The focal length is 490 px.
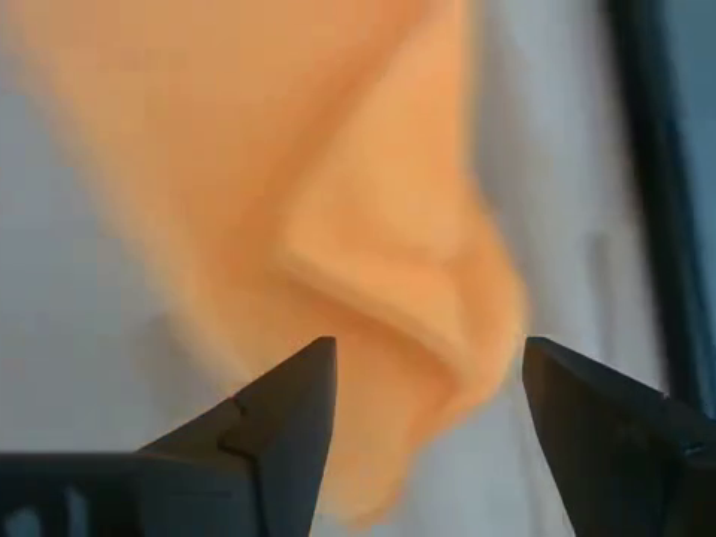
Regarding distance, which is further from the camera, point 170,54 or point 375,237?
point 375,237

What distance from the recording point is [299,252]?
0.17 m

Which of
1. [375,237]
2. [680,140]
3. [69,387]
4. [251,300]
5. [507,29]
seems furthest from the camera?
[680,140]

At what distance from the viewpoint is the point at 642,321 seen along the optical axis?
0.830ft

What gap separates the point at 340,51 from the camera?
0.586ft

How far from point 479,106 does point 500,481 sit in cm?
16.5

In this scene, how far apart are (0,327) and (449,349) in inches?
5.89

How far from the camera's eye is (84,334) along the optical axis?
14.4cm

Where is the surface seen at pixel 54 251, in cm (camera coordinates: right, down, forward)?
(-8.6, -0.5, 14.1)

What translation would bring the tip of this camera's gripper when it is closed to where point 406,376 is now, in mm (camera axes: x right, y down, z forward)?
(3, 23, 81)

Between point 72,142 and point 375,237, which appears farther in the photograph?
point 375,237

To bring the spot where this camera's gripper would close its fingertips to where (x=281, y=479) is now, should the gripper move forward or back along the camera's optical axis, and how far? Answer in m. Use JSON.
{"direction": "back", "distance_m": 0.040}

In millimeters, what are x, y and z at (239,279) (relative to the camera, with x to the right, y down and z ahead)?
(-39, 4, 163)

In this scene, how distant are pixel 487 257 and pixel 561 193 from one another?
0.06 metres

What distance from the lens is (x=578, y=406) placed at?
8.0 cm

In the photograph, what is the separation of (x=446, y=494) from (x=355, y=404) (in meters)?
0.06

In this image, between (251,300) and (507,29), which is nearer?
(251,300)

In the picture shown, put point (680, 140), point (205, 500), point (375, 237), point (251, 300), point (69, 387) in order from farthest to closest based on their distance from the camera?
point (680, 140) → point (375, 237) → point (251, 300) → point (69, 387) → point (205, 500)

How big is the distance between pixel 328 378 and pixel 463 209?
128 mm

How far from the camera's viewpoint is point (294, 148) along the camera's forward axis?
0.561ft

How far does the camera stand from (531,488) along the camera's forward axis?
0.714 ft

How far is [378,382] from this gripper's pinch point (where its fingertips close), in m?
0.08

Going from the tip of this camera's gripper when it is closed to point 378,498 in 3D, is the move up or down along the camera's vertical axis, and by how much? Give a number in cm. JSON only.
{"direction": "down", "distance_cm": 6.9}

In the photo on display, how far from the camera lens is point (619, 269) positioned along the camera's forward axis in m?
0.24

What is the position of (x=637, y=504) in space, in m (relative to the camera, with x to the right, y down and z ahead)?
(0.039, 0.033, 0.064)

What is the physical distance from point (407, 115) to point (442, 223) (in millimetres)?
45

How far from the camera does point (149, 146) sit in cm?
15.1
